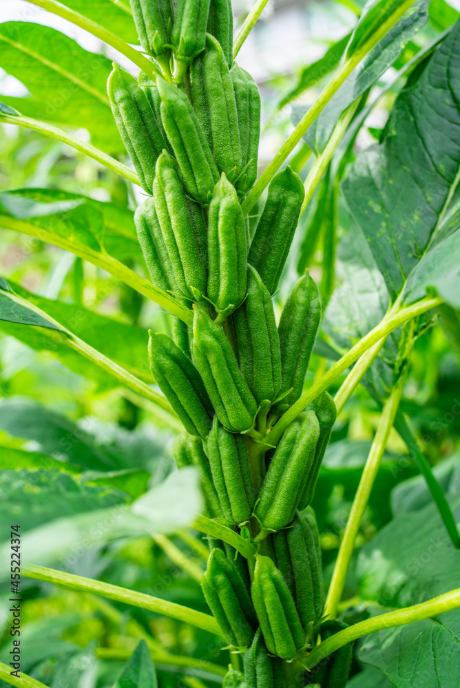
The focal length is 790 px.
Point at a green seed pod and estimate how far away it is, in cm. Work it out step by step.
Pixel: (181, 229)
Edges: (163, 152), (197, 298)
Apparent span = sqrt((197 - 163)^2 + (298 - 152)^2) = 150 px
True span: about 2.9 cm
Distance = focal length * true span / apparent span = 790 * 2.9 / 150 = 15.3 cm
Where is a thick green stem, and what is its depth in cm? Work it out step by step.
Pixel: (361, 499)
Edges: (326, 614), (403, 375)
Apparent span = sqrt((403 - 326)^2 + (614 - 375)^2) = 251 px
True span: about 5.7 cm
Distance = focal length * true span / apparent span = 790 * 5.7 / 251 = 17.9 cm
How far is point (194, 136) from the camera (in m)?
0.15
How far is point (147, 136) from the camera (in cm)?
15.4
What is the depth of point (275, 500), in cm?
15.1
